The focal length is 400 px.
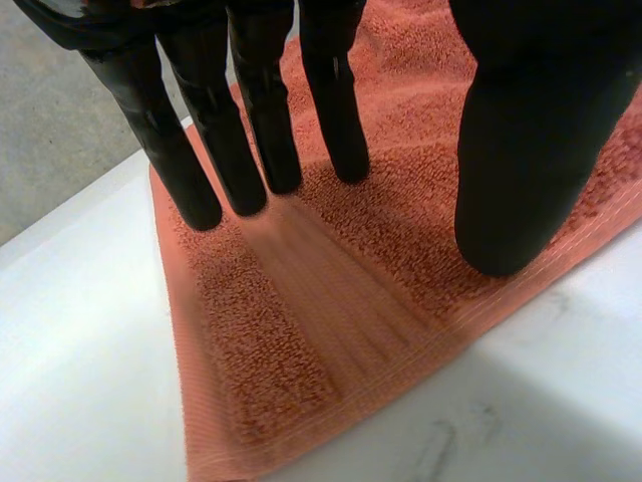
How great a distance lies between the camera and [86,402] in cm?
15.6

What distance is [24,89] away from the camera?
18.58 inches

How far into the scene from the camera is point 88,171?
532 millimetres

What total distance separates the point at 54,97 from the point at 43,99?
12 mm

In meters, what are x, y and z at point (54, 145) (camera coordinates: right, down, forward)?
(-0.345, -0.128, 0.504)

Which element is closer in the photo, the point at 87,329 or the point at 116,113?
the point at 87,329

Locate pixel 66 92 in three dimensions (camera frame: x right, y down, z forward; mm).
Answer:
(-323, -192, 493)

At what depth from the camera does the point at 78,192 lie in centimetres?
53.2

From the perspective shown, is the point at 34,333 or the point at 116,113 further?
the point at 116,113

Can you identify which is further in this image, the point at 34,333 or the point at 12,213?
the point at 12,213

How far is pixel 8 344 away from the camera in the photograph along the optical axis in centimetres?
23.0

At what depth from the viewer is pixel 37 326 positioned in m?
0.23

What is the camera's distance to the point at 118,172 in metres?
0.49

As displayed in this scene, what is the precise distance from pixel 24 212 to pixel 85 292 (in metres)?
0.38

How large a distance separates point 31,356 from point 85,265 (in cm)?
7.9

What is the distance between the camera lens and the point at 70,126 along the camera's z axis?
1.660 feet

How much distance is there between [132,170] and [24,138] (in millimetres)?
160

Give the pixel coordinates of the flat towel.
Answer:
[331,302]
